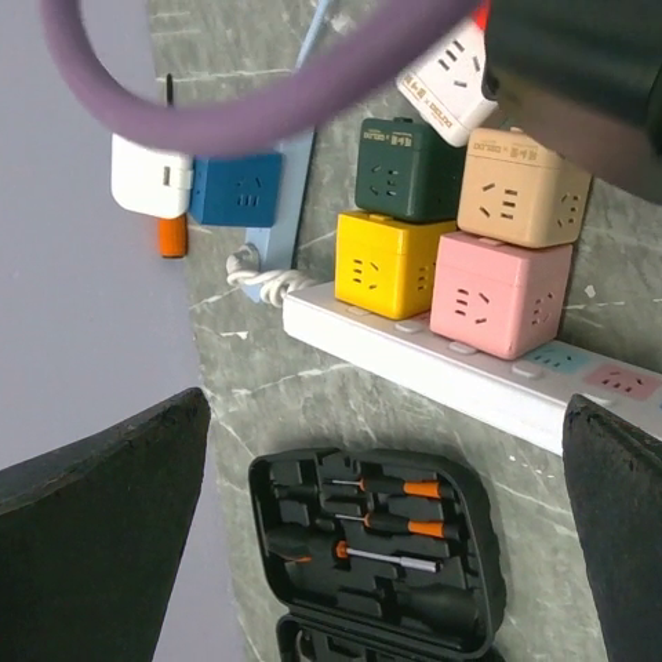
If every pixel's x were replaced by width minus x, which side would the white power strip seen at (515, 393) land on, left or right? Return JSON.
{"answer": "left"}
Would the centre of the photo get closer to the white power strip seen at (515, 393) if the white power strip seen at (515, 393) were nudged slightly rightward? Return JSON.
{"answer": "no"}
With the camera looking straight north, which compass direction, west or east, leads from the beige cube seen at (526, 189) toward the yellow cube seen at (384, 262)? Return JSON.
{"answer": "west"}
In the camera view, does sliding the yellow cube seen at (384, 262) toward the beige cube seen at (526, 189) mean moving it left or right? Return JSON.
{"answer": "right"}
If the picture were flipped upside down, would the white power strip seen at (515, 393) be below the yellow cube seen at (384, 262)? Return JSON.
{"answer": "no"}
Printing this photo line by line beginning at the top, would the yellow cube seen at (384, 262) start printing later than the white power strip seen at (515, 393)? Return JSON.
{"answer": "no"}
